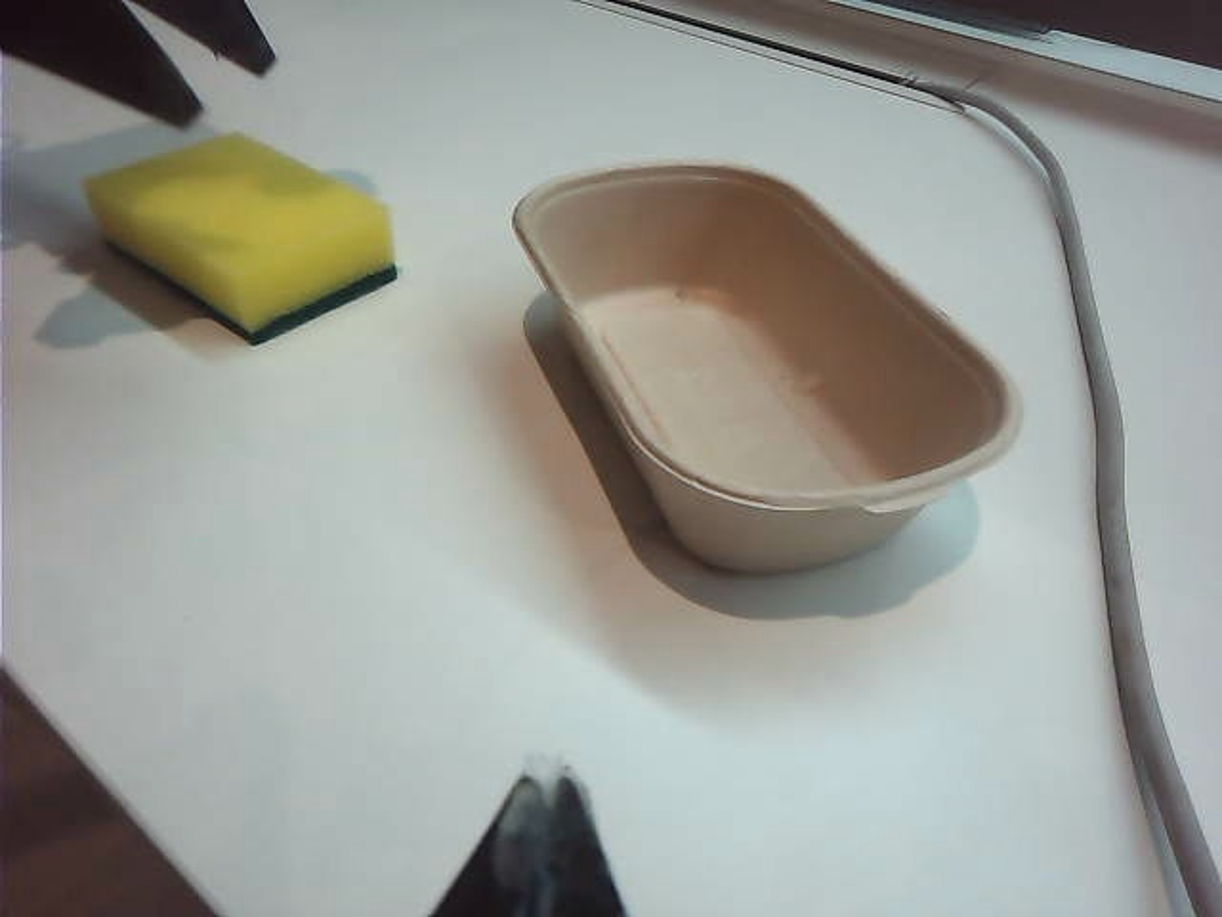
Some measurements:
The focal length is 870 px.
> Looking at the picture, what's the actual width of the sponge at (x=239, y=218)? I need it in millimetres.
roughly 106 millimetres
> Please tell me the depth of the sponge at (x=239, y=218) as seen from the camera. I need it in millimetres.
roughly 326 millimetres
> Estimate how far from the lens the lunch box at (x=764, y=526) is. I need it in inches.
roughly 8.7 inches
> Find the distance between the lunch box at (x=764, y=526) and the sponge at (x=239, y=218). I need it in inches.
roughly 9.2 inches
